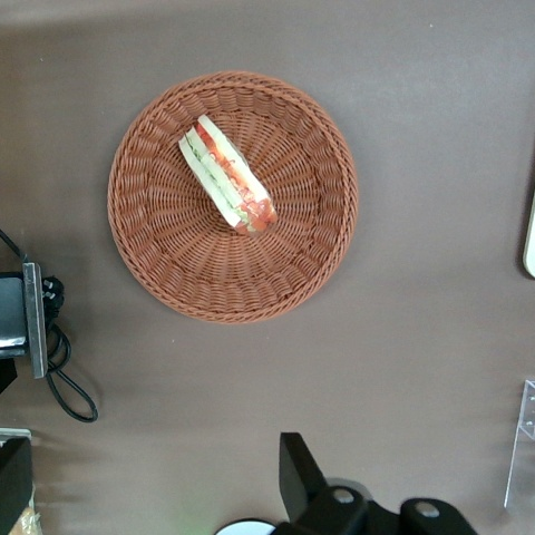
1. how far apart the sandwich near (226, 176) and the round reddish-brown wicker basket near (158, 246)
(1) 7.7 cm
(2) 31.3 cm
(3) 15.5 cm
(4) 3.8 cm
(3)
2. Give me the range from the camera to the round reddish-brown wicker basket.
(1) 56.3 cm
(2) 215.9 cm
(3) 110.3 cm
(1)
3. Tell me the width of the round reddish-brown wicker basket in the real world.
(1) 8.3 cm
(2) 15.6 cm
(3) 54.2 cm
(4) 29.0 cm
(4)
